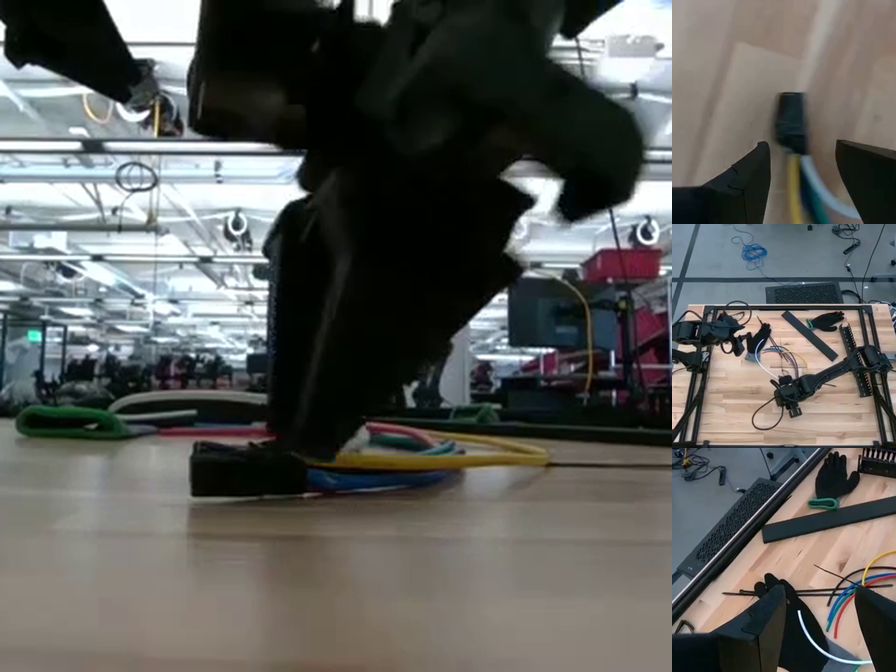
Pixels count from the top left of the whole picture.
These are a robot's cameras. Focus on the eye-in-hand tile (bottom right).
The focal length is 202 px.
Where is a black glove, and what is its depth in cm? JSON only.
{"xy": [835, 479], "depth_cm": 54.1}
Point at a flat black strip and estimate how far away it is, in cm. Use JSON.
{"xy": [846, 513], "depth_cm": 48.6}
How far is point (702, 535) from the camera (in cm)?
167.7
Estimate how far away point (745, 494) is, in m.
0.989
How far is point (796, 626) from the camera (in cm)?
34.5
